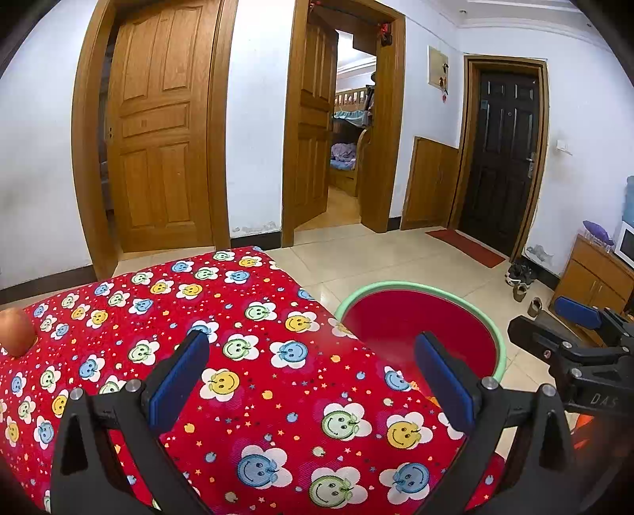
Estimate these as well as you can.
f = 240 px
Query: Is pixel <277, 58> at a shallower depth than pixel <361, 132>?
Result: Yes
Query: Along the viewing direction, how far away is pixel <417, 216>?
Result: 221.1 cm from the camera.
Query: Estimate depth: pixel <213, 375>.
Result: Looks like 19.2 cm.
Query: What's the distance to pixel <304, 259> from the camera position?
Result: I'd estimate 157.5 cm.
Query: How far is pixel <209, 132> from me, looking through this camera?
Result: Somewhere near 114.2 cm.
Query: What's the range from the camera to pixel <473, 316>?
Result: 31.7 cm from the camera.
Query: I'm wondering how far pixel <209, 132> is from pixel <277, 58>.
Result: It comes to 61.6 cm.
Query: How far apart, point to point, are pixel <361, 132> and pixel <304, 259>?
Result: Straight line: 270.2 cm.
